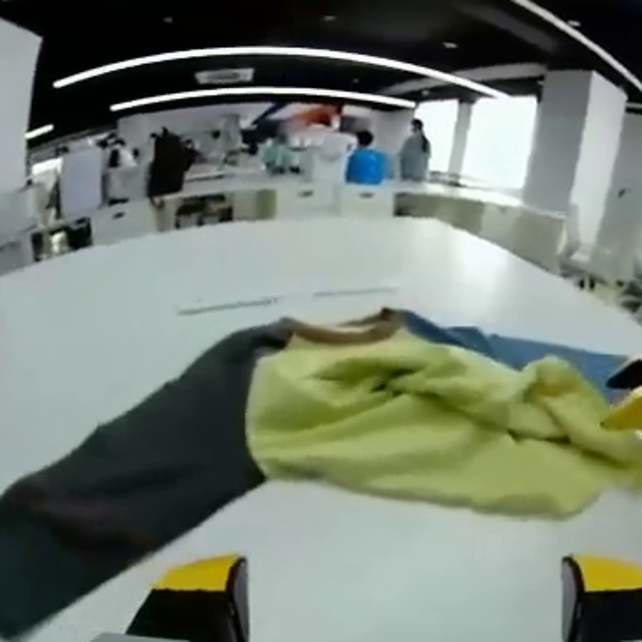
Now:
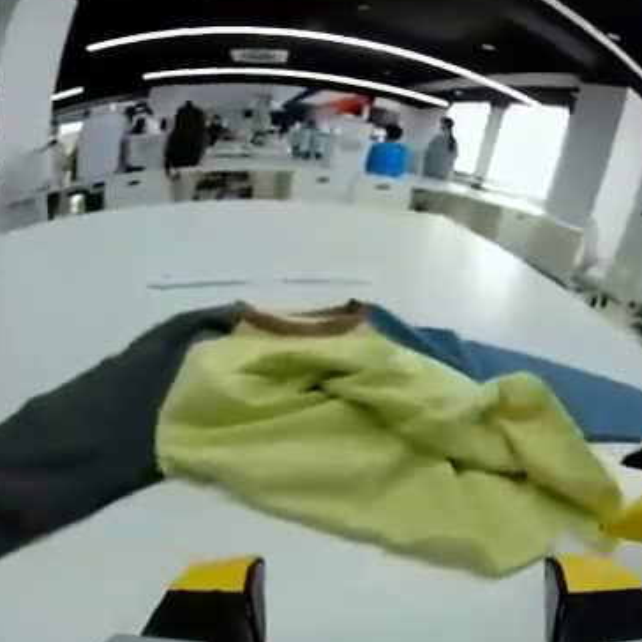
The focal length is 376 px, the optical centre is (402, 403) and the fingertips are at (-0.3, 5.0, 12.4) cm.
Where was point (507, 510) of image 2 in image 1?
[562, 467]
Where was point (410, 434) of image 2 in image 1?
[477, 414]
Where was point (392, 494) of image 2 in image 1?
[472, 464]
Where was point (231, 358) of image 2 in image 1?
[298, 369]
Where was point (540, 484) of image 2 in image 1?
[582, 445]
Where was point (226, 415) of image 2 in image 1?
[315, 416]
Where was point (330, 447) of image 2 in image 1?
[413, 432]
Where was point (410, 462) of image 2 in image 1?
[480, 437]
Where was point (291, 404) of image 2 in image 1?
[364, 403]
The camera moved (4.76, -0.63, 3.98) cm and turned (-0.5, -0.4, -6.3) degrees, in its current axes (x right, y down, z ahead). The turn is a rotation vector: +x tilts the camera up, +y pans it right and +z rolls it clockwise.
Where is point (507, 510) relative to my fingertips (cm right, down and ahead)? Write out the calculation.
Same point in image 1: (562, 467)
Lens distortion: too large to triangulate
Depth ~ 20.7 cm
Right of the camera ~ 6.2 cm
Down from the camera ~ 6.2 cm
From the fingertips = (right, down, depth) - fingertips = (6.2, 6.2, 20.7) - (-0.3, 5.0, 12.4) = (6.5, 1.2, 8.3) cm
Would closing now pinch that exact spot? no
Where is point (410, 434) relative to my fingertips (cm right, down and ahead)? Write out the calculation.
Same point in image 1: (477, 414)
Lens distortion: small
Without the rotation = (477, 414) rotated by (0.5, 0.4, 6.3) degrees = (478, 419)
Shift in x = 478 - 410 = 68 px
Pixels from centre = 478 - 402 = 76 px
Depth = (focal length * move right - pixels from centre * move ahead) / shift = (376 * 4.76 - 76 * 3.98) / 68 = (1789.76 - 302.48) / 68 = 1487.28 / 68 = 21.9 cm
Right of the camera = (x - centre x) * depth / focal length = (410 - 402) * 21.9 / 376 = 0.5 cm
Down from the camera = (y - centre y) * depth / focal length = (434 - 403) * 21.9 / 376 = 1.8 cm
From the fingertips = (right, down, depth) - fingertips = (0.5, 1.8, 21.9) - (-0.3, 5.0, 12.4) = (0.8, -3.2, 9.5) cm
Would closing now pinch that exact spot? no
